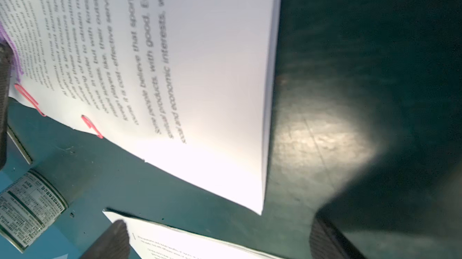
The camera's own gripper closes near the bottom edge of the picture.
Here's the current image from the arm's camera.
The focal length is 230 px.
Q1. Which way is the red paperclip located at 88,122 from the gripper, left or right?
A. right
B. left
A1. B.

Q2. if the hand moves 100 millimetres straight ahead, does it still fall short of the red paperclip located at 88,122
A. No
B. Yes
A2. A.

